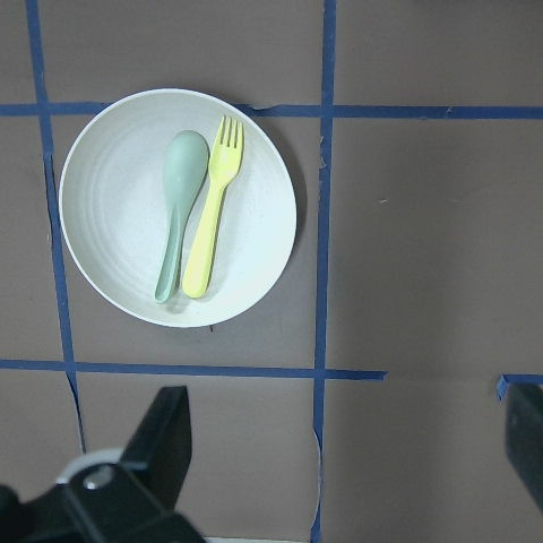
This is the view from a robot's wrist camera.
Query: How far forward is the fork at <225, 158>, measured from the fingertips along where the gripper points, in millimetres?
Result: 306 millimetres.
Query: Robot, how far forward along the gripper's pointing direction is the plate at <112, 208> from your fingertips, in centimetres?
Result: 31.6 centimetres in the pointing direction.
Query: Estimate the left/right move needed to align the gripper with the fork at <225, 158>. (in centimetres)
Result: 8.9 centimetres to the left, more or less.
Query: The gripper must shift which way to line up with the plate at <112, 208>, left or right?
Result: Should be left.
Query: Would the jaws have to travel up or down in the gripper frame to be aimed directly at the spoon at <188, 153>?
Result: Go up.
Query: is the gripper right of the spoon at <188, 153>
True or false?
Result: true
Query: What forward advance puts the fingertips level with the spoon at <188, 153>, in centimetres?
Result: 30.2 centimetres ahead.
